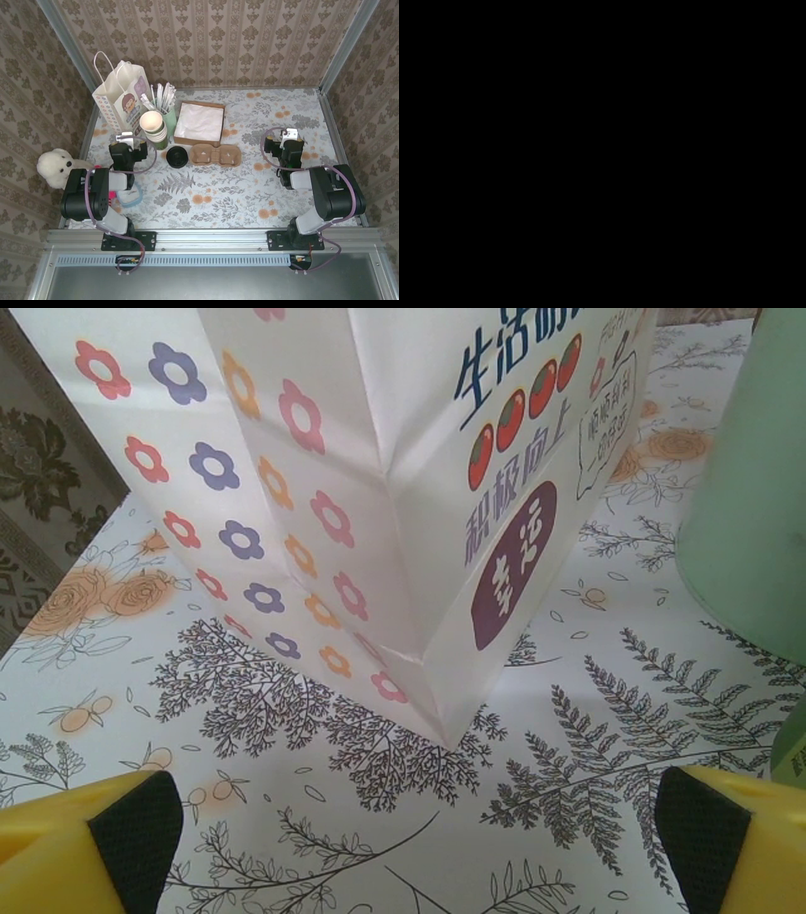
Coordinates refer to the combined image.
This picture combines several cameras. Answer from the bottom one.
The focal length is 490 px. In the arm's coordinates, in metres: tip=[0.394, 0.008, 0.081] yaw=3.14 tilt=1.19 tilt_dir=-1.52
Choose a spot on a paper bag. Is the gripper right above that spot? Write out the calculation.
Paper bag: pixel (379, 497)
Where the gripper would land: (444, 880)
Gap right in the image ≈ -0.001 m
Gap up in the image ≈ 0.037 m
Image right, in the arm's axes = (cos(yaw), sin(yaw)) = (cos(3.14), sin(3.14)) = (-1.000, 0.002)
Image up, in the arm's axes = (-sin(yaw), cos(yaw)) = (-0.002, -1.000)
Move = gap right × image right + gap up × image up = -0.001 × (-1.000, 0.002) + 0.037 × (-0.002, -1.000) = (0.001, -0.037) m
Goal = tip + move = (0.394, 0.008) + (0.001, -0.037) = (0.395, -0.029) m
Length of the move = √(0.001² + (-0.037)²) = 0.037 m
Lined up (within 0.02 m)? 0.037 ≥ 0.02, so no
